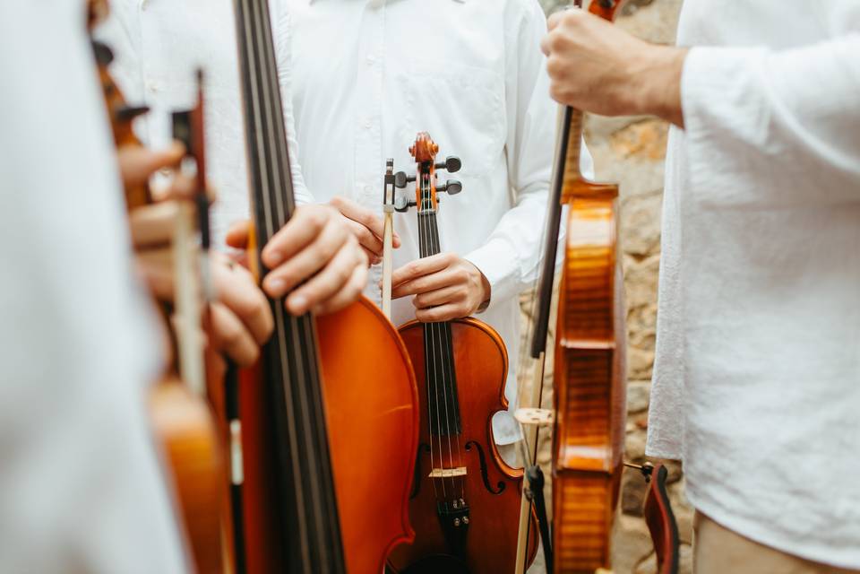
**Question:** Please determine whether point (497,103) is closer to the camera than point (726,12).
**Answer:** Nope.

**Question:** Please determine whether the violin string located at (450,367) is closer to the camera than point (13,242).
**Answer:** Nope.

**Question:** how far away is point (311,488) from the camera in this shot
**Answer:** About 530 mm.

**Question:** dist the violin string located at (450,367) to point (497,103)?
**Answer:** About 377 mm.

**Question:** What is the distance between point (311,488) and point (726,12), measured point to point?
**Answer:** About 533 mm.

